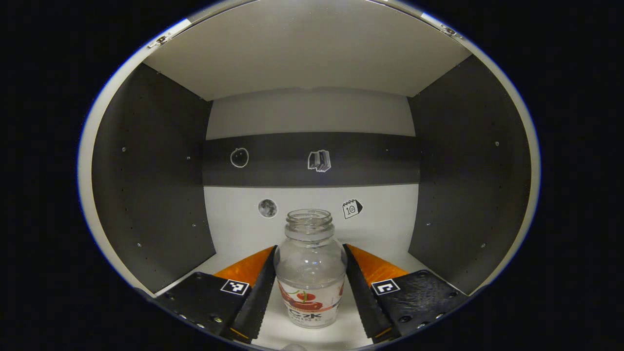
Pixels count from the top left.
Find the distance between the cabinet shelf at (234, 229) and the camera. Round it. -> 30 cm
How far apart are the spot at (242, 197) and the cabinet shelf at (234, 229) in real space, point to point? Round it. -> 9 cm
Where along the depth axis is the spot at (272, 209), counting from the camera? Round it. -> 30 cm
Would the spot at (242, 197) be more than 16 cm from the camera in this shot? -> Yes
